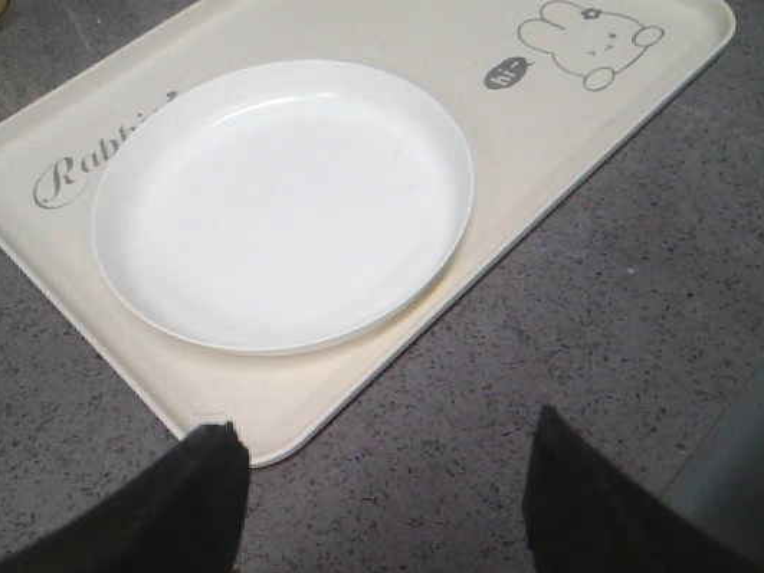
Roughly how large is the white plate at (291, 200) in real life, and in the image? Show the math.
Actual span ≈ 18.3 cm
Edge pixels: (92, 231), (473, 183)
Apparent span = sqrt((473 - 92)^2 + (231 - 183)^2) = 384 px
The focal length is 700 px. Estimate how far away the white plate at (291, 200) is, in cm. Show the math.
Distance from the camera = focal length * actual span / apparent span = 700 * 18.3 / 384 = 33.4 cm
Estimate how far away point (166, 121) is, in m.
0.38
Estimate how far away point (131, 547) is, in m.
0.08
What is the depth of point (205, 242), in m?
0.35
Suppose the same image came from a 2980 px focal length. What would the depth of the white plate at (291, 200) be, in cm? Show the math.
Distance from the camera = focal length * actual span / apparent span = 2980 * 18.3 / 384 = 142.0 cm
